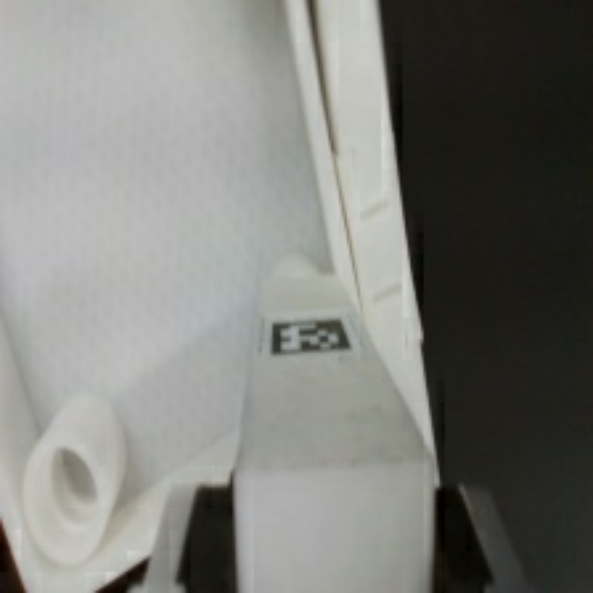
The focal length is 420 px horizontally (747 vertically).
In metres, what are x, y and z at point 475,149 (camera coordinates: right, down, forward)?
(0.077, -0.035, 0.186)

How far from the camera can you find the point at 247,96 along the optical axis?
0.179 m

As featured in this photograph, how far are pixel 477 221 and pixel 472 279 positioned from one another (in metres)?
0.015

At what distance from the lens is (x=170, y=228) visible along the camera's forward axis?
0.185 m

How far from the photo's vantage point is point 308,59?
0.154 meters

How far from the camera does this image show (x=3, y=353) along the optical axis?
18.4 cm

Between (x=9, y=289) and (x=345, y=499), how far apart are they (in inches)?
7.19

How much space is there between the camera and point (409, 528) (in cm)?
6.8

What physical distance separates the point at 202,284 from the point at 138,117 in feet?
0.157

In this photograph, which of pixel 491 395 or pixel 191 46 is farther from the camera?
pixel 491 395

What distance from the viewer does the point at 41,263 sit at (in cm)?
18.5

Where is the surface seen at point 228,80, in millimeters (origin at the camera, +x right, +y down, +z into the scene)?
(-30, -50, 178)

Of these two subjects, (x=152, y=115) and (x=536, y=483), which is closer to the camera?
(x=152, y=115)

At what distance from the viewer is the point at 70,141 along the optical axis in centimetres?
17.9

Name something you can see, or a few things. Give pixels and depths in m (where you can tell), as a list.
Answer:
- tabletop (133,239): 0.185 m
- leg (324,438)

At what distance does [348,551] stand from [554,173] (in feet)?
0.557

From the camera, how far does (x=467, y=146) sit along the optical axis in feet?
0.609
